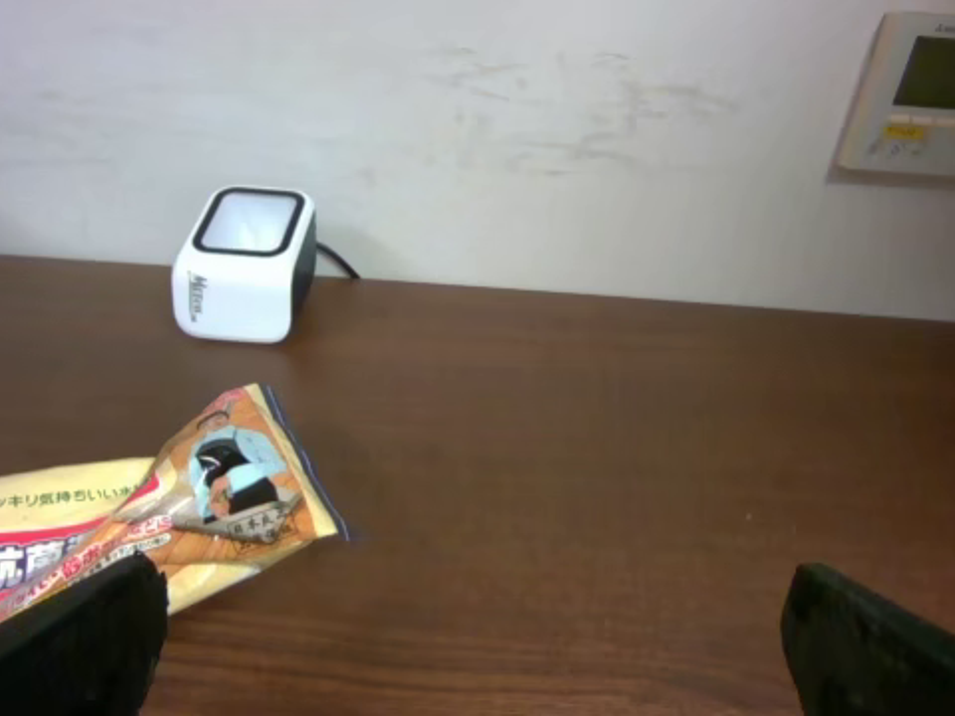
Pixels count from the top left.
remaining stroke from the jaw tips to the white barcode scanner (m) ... 0.406
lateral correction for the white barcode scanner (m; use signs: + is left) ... 0.172
